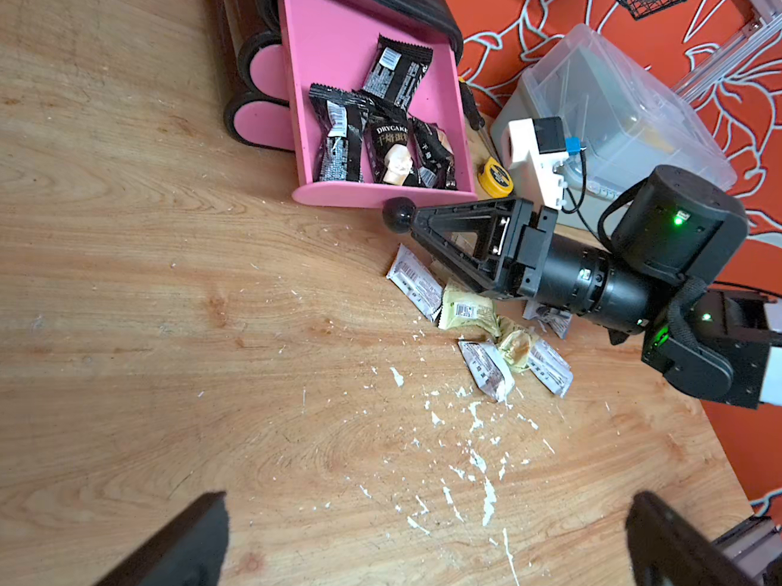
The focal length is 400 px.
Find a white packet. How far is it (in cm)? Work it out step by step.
Location: (410, 273)
Endpoints: (394, 259), (440, 306)
Span in pixels = √((440 - 394)² + (306 - 259)²) = 66 px
Actual span ≈ 6.8 cm
Distance from the camera = focal length · actual span / span in pixels = 400 · 6.8 / 66 = 41.2 cm
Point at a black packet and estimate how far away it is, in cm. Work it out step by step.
Location: (342, 107)
Endpoints: (340, 90), (340, 180)
Span in pixels = 180 - 90 = 90 px
Actual span ≈ 6.9 cm
Distance from the camera = focal length · actual span / span in pixels = 400 · 6.9 / 90 = 30.7 cm
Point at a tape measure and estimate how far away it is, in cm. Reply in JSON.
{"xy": [494, 177], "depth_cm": 62.3}
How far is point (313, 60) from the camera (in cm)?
33.2
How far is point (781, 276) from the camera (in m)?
0.674
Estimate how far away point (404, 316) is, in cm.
41.5
